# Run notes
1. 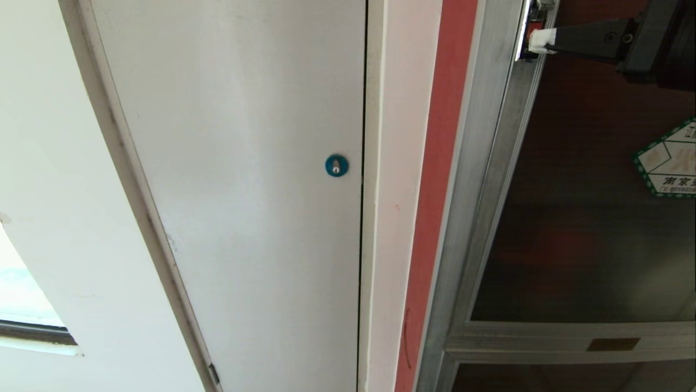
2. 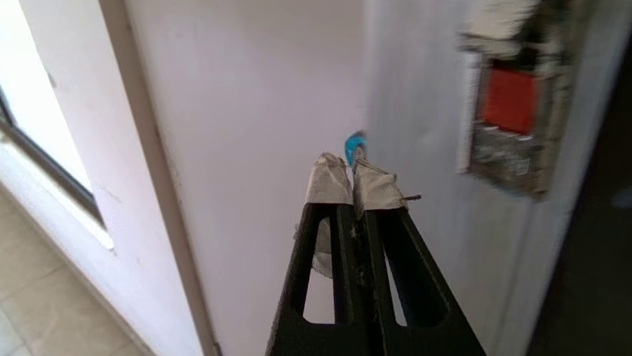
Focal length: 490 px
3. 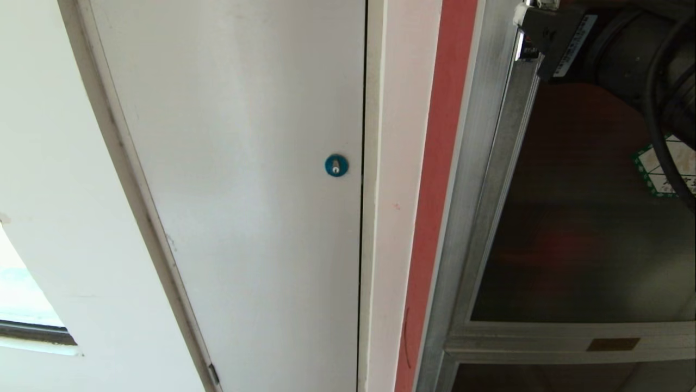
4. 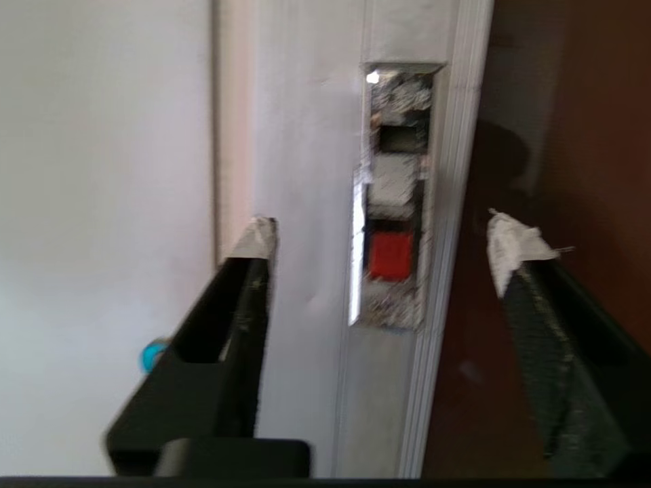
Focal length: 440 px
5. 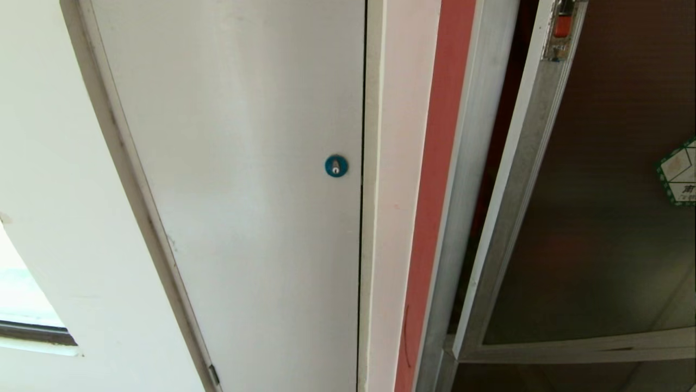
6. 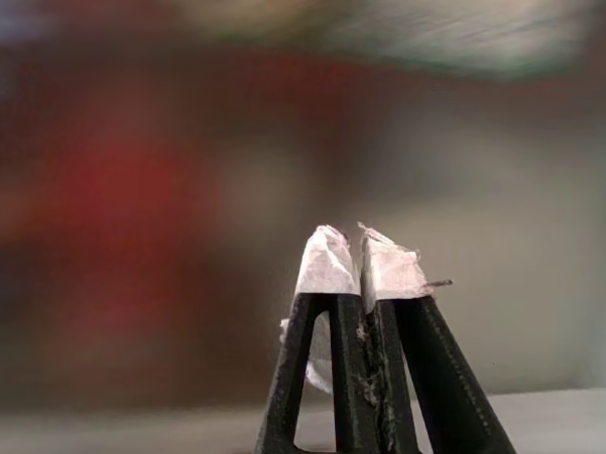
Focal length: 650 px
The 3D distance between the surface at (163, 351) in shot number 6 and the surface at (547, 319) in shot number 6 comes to 29.0 centimetres.
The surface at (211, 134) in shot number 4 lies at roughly 36.8 centimetres from the camera.
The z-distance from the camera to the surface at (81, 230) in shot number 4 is 42.0 centimetres.
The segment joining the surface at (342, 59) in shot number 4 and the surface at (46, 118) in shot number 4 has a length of 27.6 centimetres.
